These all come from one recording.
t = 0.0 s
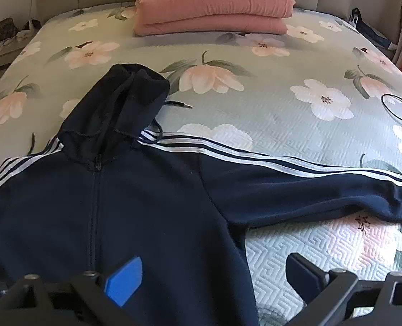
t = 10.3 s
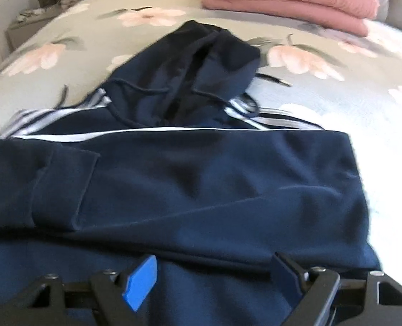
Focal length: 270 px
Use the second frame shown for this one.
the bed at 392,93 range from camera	51 centimeters.
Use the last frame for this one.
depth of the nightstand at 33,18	114 centimeters.
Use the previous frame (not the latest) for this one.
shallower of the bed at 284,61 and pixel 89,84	Pixel 89,84.
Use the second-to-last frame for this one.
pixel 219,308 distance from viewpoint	33 centimeters.
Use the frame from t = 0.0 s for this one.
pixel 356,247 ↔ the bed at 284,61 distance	67 centimeters.
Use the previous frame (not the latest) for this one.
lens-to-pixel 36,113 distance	63 centimeters.
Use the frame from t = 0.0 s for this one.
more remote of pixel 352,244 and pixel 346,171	Pixel 346,171.
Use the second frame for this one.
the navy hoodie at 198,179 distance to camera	28 centimeters.
